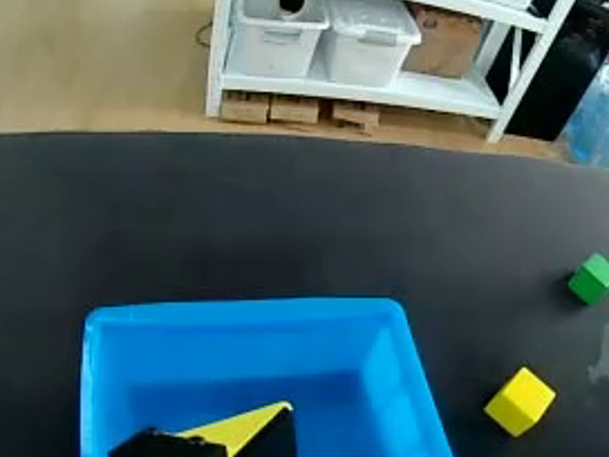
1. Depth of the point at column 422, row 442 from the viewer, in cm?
~21.5 cm
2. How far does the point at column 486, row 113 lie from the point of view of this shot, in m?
~1.636 m
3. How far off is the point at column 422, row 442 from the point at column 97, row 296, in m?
~0.230 m
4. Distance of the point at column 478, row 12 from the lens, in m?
~1.320 m
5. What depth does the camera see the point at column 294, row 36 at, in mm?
~1397 mm
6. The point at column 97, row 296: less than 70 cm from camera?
yep
